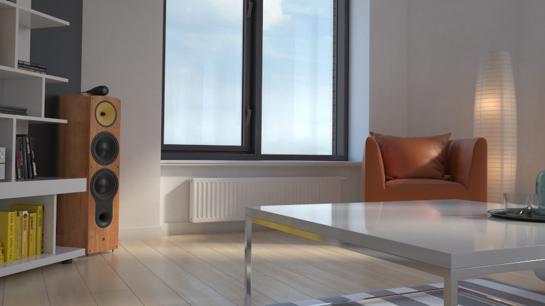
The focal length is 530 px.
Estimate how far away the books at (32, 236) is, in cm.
299.4
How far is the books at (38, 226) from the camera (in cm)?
305.2
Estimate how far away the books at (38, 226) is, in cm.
302.4
